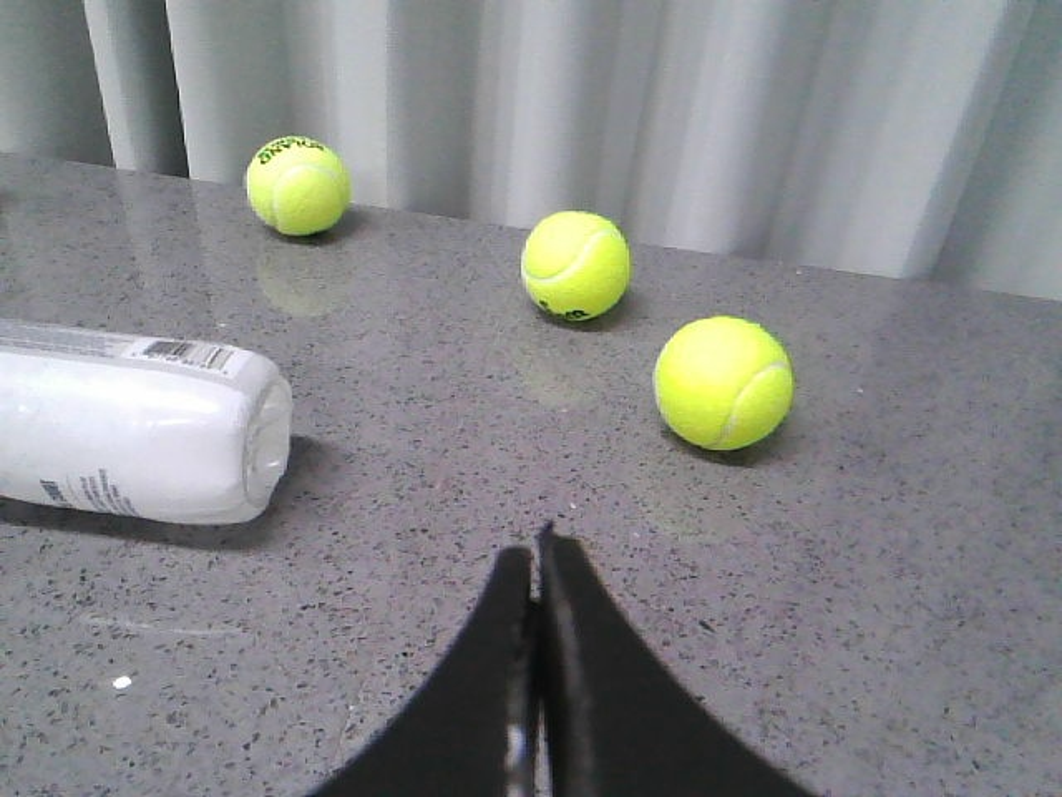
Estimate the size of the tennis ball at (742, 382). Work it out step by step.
Physical span ≈ 6.5 cm
Opposite edges: (654, 382), (792, 382)
Span in the image = 792 − 654 = 138 px
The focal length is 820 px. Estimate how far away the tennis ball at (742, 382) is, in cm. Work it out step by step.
Depth = focal length × physical span / span in the image = 820 × 6.5 / 138 = 38.6 cm
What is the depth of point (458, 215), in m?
0.662
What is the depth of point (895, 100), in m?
0.568
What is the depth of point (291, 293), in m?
0.511
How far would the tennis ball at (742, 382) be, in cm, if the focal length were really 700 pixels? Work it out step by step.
Depth = focal length × physical span / span in the image = 700 × 6.5 / 138 = 33.0 cm
